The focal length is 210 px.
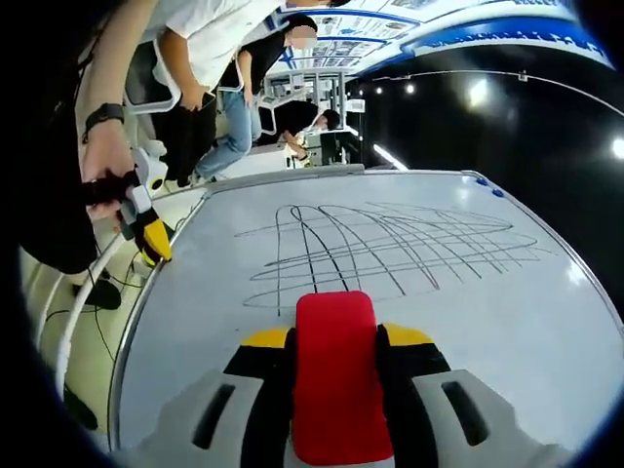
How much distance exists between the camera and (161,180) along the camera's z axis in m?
0.24

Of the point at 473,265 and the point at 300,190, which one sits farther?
the point at 300,190

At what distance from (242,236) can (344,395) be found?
19.6cm

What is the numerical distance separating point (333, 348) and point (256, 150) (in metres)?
2.00

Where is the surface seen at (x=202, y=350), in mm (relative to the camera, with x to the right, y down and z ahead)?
(-94, 84, 113)

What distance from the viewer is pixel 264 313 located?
0.470 ft

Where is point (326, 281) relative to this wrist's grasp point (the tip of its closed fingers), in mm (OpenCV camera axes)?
(-14, -18, 40)

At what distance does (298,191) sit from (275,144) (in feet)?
6.13

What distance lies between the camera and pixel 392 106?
3.12 meters

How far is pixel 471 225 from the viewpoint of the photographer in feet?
0.73

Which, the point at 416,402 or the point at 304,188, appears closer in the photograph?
the point at 416,402

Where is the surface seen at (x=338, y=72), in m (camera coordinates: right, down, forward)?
(0.184, -3.439, 3.326)

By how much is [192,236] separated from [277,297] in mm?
168

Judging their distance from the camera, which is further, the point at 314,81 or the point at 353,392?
the point at 314,81

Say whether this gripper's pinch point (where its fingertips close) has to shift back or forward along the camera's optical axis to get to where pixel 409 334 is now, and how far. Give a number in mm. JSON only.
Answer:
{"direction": "back", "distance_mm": 36}

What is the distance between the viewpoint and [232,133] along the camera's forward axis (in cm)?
114.6

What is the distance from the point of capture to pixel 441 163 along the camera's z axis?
236.8 cm

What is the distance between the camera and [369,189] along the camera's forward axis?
12.15 inches

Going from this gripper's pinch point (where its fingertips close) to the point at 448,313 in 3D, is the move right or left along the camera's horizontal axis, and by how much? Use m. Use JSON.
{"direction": "right", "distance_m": 0.080}

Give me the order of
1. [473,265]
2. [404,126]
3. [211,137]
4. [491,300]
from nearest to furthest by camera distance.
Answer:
[491,300], [473,265], [211,137], [404,126]

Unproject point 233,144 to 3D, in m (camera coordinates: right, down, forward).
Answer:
(-0.664, -0.630, 1.208)

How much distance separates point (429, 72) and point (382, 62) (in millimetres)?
1048

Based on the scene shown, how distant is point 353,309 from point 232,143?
144.6 cm

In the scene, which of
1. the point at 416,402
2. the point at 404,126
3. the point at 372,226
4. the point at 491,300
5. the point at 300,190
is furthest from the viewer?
the point at 404,126

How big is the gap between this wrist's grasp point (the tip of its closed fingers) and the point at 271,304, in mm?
61

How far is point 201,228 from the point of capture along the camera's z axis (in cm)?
24.6

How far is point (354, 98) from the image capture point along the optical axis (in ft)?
13.16
